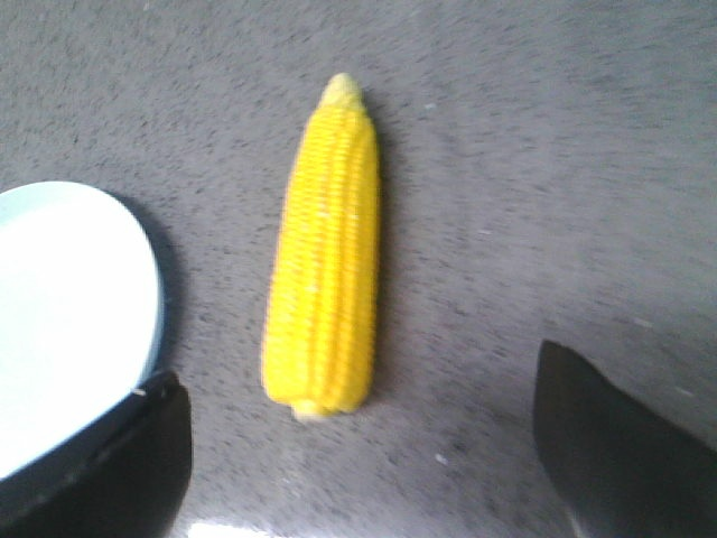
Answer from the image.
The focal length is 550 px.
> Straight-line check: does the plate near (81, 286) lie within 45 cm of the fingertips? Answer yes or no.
yes
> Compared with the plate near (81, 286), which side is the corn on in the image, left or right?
right
